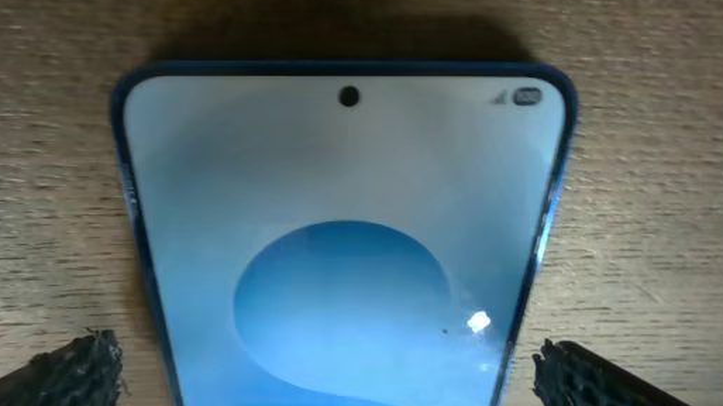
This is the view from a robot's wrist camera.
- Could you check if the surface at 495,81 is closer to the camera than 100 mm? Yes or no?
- Yes
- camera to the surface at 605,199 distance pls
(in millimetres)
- 98 mm.
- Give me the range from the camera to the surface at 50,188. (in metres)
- Close to 0.083 m.
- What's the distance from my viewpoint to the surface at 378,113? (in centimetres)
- 7.4 cm or so.
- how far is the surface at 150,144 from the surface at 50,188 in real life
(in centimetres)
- It's about 2.8 cm.
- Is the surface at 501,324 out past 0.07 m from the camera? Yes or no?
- Yes
